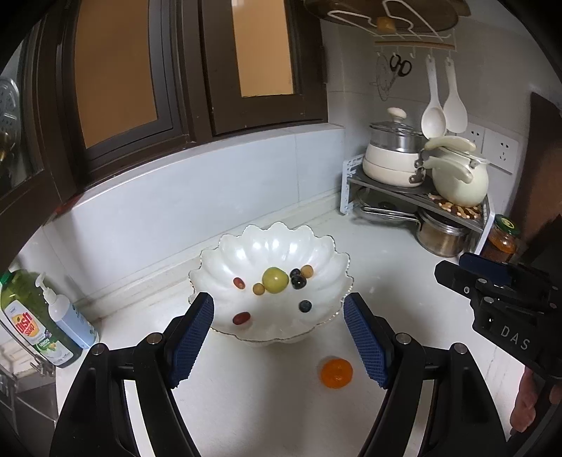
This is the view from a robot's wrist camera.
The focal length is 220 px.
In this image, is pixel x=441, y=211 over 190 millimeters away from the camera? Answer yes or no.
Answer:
Yes
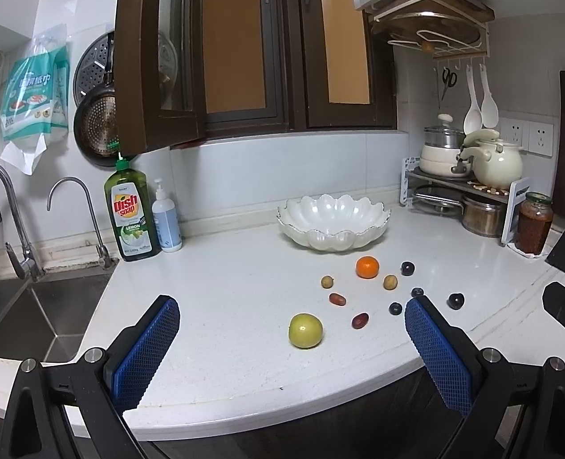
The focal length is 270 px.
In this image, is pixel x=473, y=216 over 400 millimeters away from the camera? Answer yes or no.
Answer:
Yes
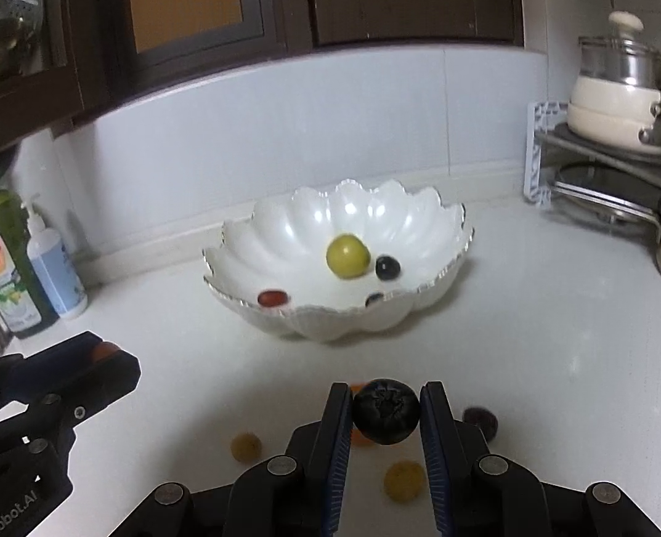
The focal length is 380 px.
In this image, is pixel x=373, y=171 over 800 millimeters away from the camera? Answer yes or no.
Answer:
No
